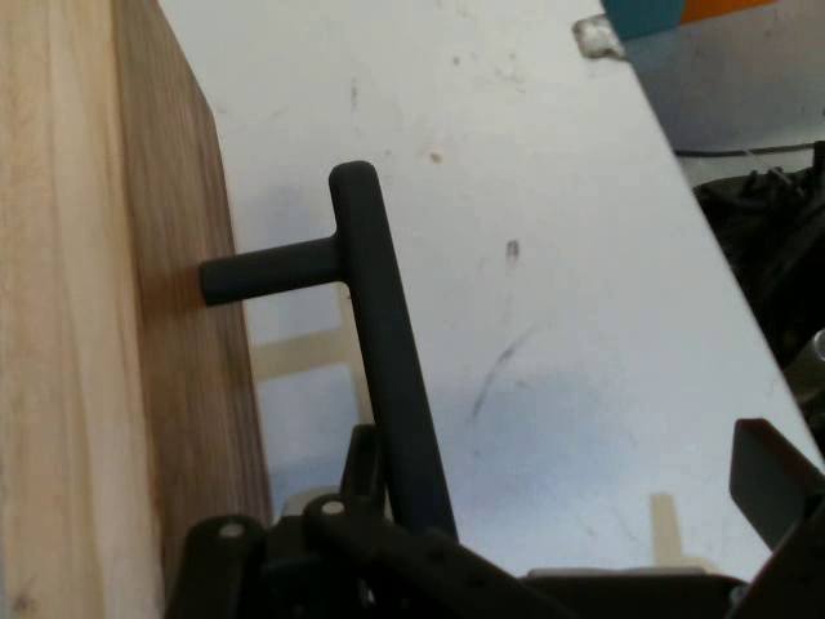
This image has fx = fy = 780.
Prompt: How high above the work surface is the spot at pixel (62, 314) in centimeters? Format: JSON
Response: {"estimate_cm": 13.5}

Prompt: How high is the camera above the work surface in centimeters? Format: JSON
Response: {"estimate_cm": 25.9}

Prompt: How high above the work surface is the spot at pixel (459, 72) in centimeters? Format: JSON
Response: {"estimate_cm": 0.0}

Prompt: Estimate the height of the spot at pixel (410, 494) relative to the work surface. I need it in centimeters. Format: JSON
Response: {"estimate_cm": 8.2}

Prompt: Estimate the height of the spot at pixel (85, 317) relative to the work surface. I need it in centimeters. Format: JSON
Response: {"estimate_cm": 13.4}

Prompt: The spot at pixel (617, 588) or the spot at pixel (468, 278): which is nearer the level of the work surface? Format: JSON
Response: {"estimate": "spot at pixel (468, 278)"}

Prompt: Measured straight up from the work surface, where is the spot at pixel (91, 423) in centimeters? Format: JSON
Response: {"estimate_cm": 13.3}

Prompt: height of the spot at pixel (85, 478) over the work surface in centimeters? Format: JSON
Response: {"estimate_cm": 13.3}

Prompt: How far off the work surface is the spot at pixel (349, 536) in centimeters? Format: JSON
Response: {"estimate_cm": 13.7}

